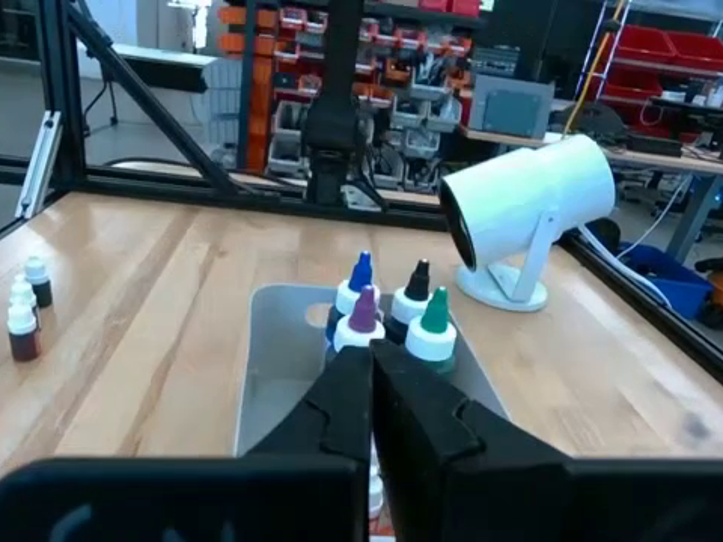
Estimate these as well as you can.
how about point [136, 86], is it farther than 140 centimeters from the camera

No.

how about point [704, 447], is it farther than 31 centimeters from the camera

Yes.

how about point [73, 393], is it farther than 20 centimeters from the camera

Yes.

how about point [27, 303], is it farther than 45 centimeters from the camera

No.

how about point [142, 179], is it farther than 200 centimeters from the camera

No.

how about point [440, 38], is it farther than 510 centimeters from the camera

No.

